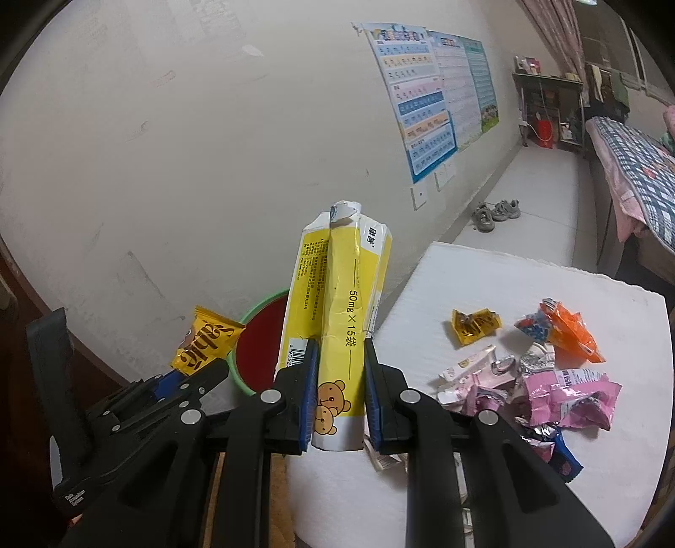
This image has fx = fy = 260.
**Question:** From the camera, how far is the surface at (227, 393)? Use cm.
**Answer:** 60.8 centimetres

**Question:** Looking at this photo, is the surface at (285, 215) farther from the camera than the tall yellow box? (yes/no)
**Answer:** Yes

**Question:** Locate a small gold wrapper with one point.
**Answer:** (476, 325)

